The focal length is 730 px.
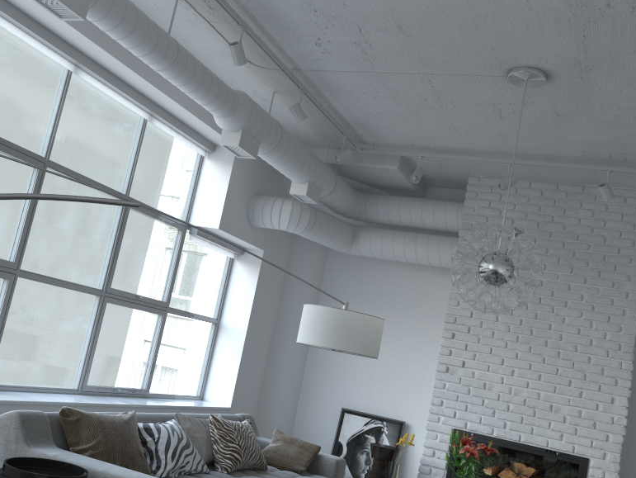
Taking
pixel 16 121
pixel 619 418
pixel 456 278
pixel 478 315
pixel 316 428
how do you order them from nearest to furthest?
pixel 456 278, pixel 619 418, pixel 478 315, pixel 316 428, pixel 16 121

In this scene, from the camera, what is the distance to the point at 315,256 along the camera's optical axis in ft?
26.0

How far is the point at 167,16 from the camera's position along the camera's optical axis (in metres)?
4.89

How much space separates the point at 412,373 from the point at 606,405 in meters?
1.95

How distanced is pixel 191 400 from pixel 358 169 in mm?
2740

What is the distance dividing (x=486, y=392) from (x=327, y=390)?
6.05 feet

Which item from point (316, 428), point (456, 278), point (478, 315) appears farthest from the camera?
point (316, 428)

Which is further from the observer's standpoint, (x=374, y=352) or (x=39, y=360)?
(x=39, y=360)

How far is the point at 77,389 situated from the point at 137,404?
0.46 meters

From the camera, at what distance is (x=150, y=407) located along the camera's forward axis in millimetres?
5860

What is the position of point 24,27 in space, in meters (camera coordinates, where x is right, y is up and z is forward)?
(-1.83, 1.32, 4.59)

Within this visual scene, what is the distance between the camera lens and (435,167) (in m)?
7.06

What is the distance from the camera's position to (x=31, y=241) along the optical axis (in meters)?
21.4

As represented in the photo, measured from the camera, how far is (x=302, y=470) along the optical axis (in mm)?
5120

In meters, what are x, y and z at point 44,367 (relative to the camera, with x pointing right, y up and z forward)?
(-8.29, -3.90, 22.20)

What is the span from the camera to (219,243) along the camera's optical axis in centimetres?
700

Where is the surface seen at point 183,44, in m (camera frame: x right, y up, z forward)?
(-0.97, 1.41, 5.31)

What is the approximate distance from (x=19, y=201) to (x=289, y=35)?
18.2 m

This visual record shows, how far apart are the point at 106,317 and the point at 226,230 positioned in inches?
717

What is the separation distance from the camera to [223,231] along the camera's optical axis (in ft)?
21.7

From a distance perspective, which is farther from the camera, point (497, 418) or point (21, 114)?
point (21, 114)

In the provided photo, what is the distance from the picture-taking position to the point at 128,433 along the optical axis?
154 inches

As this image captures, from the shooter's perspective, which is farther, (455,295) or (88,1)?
(455,295)
